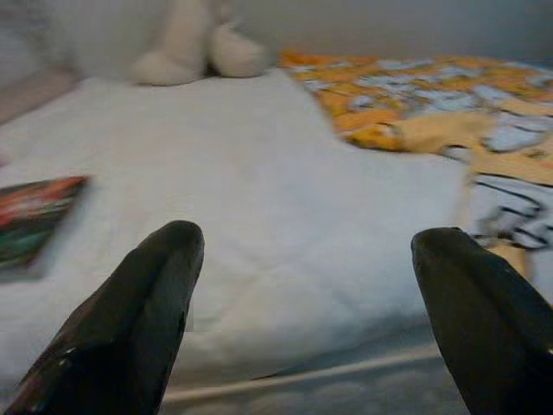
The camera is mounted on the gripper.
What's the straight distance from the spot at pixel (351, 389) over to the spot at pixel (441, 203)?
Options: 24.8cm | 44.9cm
24.8cm

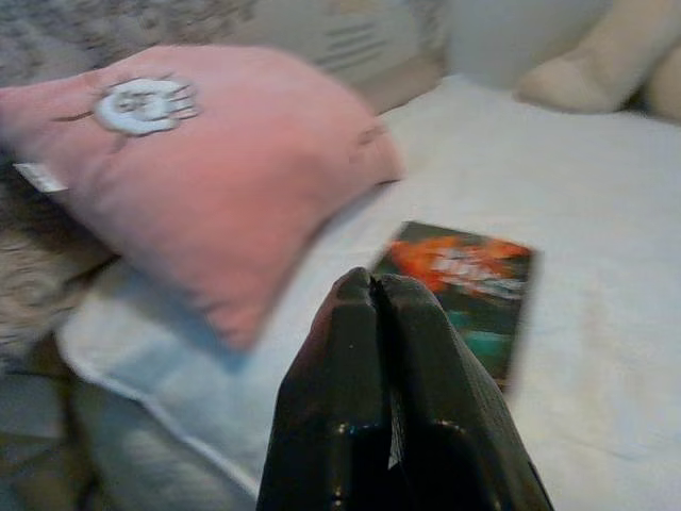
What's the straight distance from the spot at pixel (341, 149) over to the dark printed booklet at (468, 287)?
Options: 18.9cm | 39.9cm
18.9cm

